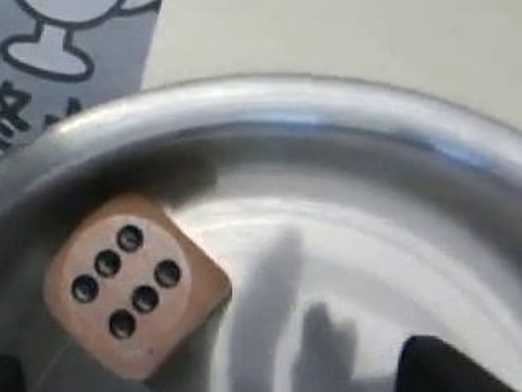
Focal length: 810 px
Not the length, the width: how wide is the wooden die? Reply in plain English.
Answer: For the wooden die, the width is 0.030 metres.
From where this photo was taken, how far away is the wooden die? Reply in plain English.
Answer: The distance between the lens and the wooden die is 0.155 metres.
